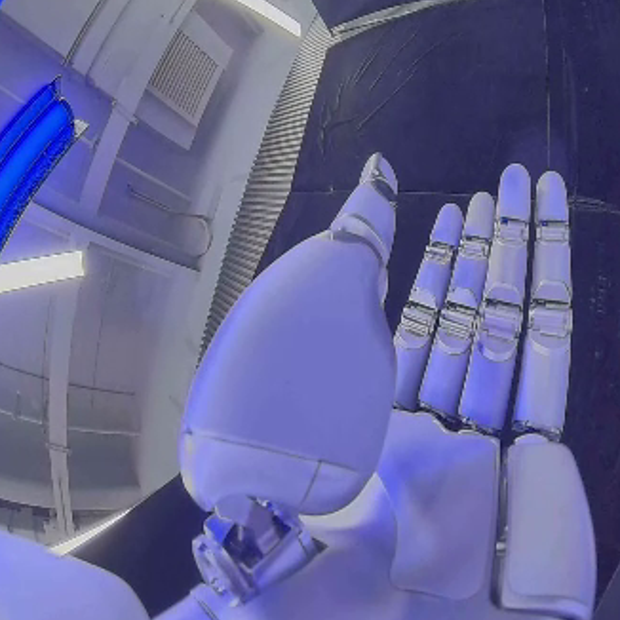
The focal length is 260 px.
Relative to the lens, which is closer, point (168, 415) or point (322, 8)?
point (322, 8)

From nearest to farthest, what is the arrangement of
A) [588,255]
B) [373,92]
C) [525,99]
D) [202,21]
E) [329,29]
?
[588,255], [525,99], [373,92], [329,29], [202,21]

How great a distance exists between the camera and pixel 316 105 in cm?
115.5

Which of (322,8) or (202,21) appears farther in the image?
(202,21)

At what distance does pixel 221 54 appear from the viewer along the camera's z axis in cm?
188.2

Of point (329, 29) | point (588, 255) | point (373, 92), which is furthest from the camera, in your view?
point (329, 29)

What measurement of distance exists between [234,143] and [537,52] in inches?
76.93

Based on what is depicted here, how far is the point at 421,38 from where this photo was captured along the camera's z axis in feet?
2.427

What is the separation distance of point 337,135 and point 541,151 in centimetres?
81.4

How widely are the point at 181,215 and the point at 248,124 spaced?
0.825m

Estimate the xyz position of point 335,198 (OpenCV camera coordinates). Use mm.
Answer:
(96, -353, 970)

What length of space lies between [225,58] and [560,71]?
2.586m

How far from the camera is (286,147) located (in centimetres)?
130.9

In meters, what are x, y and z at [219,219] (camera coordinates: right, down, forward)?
(-0.675, -0.506, 1.796)

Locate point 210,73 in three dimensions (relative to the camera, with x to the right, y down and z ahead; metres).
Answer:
(-1.010, -1.664, 1.887)

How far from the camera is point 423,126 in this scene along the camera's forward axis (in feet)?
2.345

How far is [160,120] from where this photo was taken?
177.8 cm

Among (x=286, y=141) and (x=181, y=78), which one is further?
(x=181, y=78)

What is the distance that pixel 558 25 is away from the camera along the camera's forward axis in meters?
0.351

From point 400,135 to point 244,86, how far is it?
5.862 feet

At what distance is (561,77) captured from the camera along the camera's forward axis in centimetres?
37.3

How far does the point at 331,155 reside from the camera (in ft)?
3.344

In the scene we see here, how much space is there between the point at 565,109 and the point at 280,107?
5.020ft
